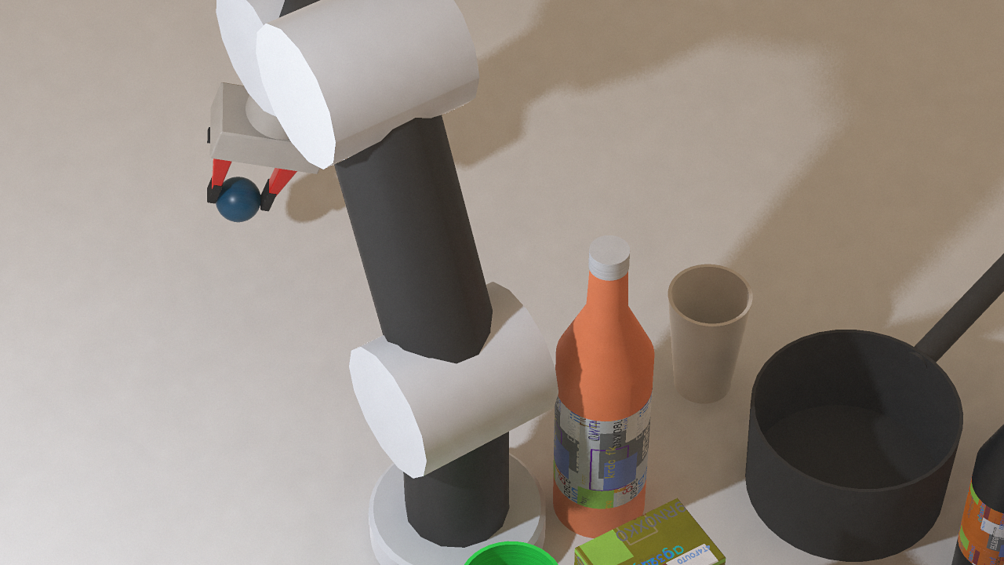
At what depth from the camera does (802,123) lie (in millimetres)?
2239

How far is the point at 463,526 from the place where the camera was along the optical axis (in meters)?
1.835

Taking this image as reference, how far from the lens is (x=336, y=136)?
1595 mm

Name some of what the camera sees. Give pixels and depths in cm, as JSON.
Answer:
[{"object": "pot", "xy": [859, 435], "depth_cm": 197.1}, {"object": "cup", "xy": [707, 329], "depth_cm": 191.7}]

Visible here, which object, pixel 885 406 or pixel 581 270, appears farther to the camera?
pixel 581 270

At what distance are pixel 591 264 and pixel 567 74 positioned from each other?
0.609 metres

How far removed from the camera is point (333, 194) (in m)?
2.176

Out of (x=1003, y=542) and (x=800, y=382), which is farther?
(x=800, y=382)

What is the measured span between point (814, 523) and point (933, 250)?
372 millimetres

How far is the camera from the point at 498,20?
234.3 cm

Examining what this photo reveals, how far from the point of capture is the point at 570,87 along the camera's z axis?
2275mm

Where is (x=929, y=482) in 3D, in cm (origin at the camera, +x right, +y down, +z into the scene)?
(33.7, 15.7, 183.6)

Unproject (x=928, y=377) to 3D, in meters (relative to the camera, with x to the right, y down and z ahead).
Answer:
(0.351, 0.078, 1.919)

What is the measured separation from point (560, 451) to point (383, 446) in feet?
0.499

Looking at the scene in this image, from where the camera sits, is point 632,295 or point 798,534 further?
point 632,295

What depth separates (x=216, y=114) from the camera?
1934 millimetres

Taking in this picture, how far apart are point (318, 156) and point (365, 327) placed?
17.46 inches

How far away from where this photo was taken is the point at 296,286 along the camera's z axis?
82.52 inches
